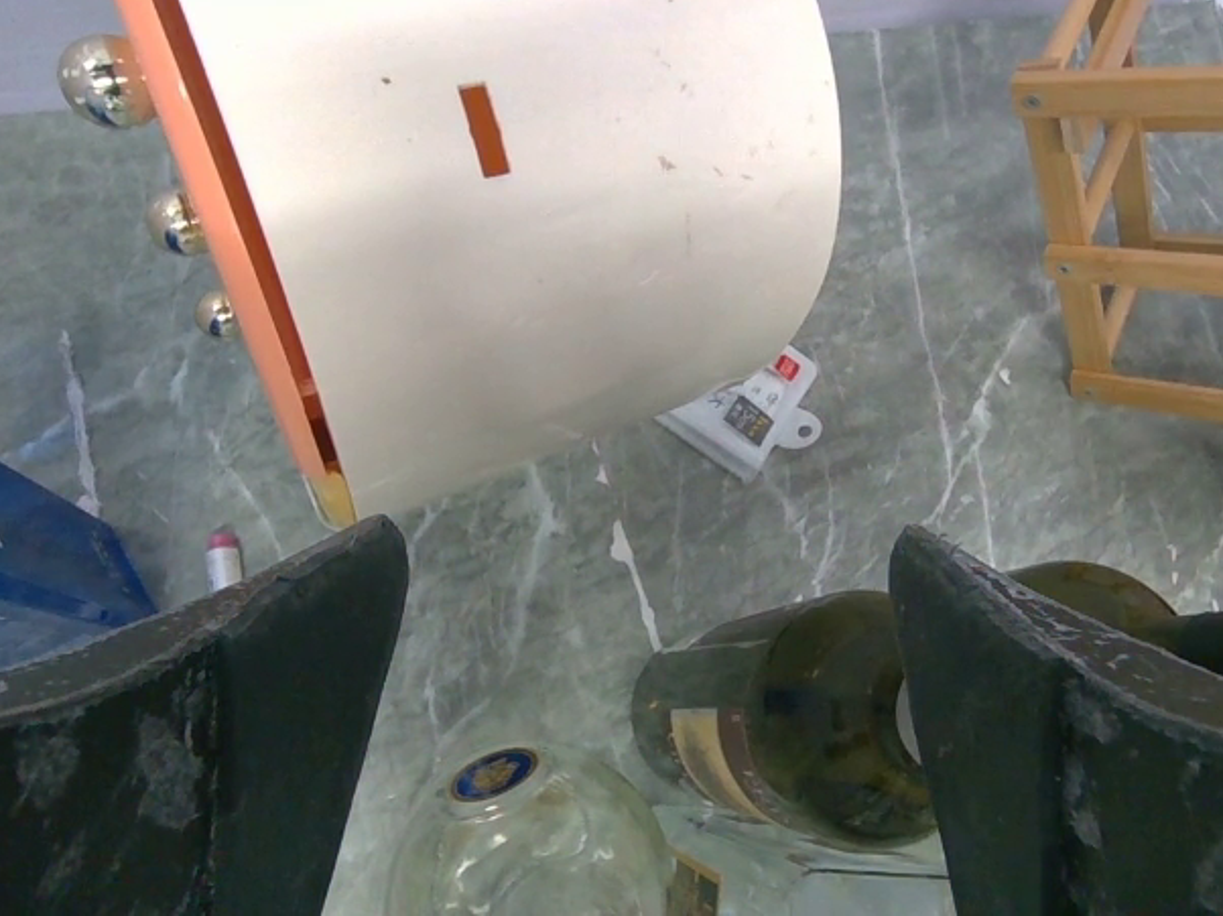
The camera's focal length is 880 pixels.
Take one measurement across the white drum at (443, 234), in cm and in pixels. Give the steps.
Real size ≈ 22.0 cm
Opposite edges: (163, 234), (835, 234)
Apparent size = 835 - 163 = 672 px
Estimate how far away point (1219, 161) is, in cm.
64.5
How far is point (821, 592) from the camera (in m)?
0.461
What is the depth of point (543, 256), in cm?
23.0
